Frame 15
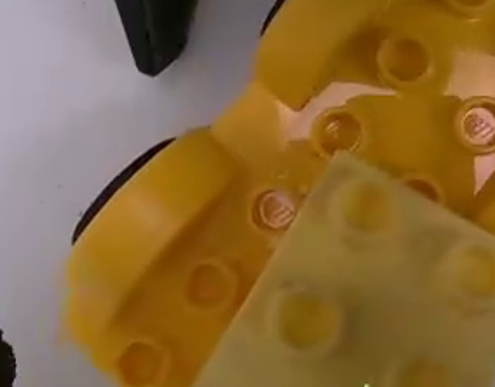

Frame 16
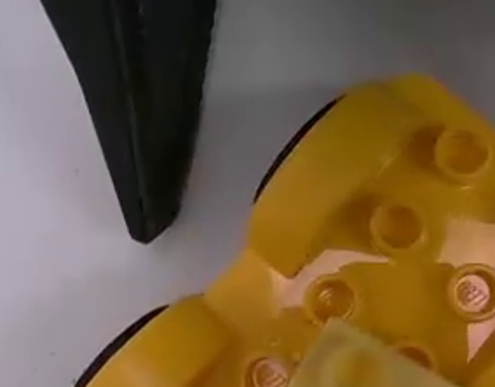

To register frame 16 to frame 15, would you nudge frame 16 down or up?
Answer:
Up
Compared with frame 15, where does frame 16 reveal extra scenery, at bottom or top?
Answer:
Top
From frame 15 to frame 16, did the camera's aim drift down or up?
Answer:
Up
